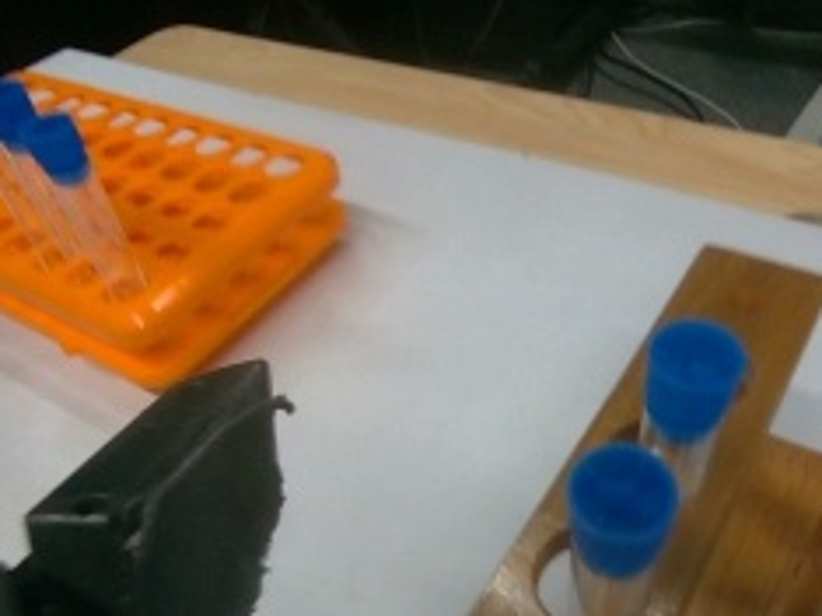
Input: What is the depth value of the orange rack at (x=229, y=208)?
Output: 31 cm
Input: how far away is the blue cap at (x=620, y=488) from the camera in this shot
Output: 11 cm
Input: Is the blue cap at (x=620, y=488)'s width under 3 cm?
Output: yes
